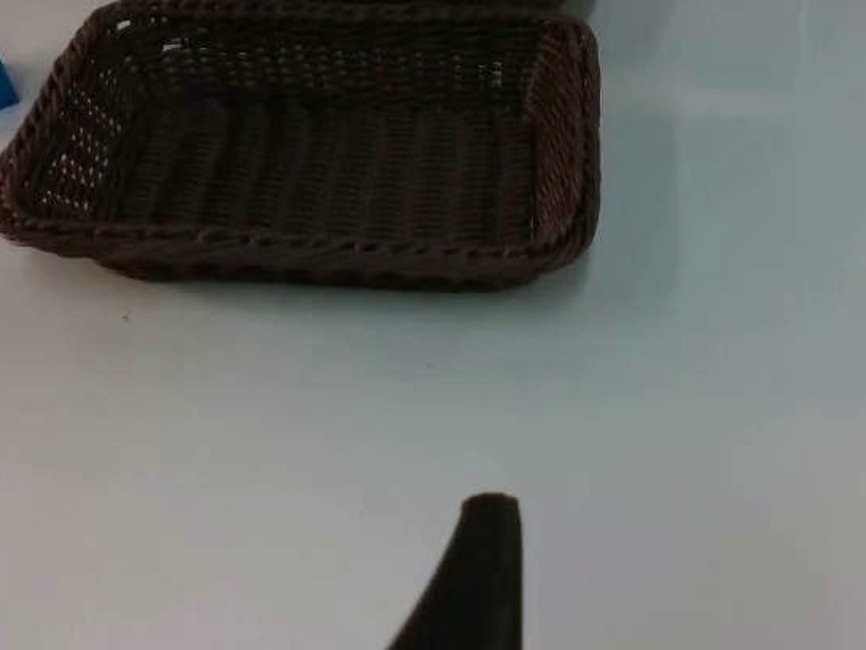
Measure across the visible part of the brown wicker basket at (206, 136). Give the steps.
Actual size ≈ 29.3 cm
Edge pixels: (18, 133), (597, 152)
Size in the image = √((597 − 18)² + (152 − 133)²) = 579 px
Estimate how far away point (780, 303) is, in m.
0.494
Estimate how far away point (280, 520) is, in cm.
42.4
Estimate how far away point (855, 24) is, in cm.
64.3
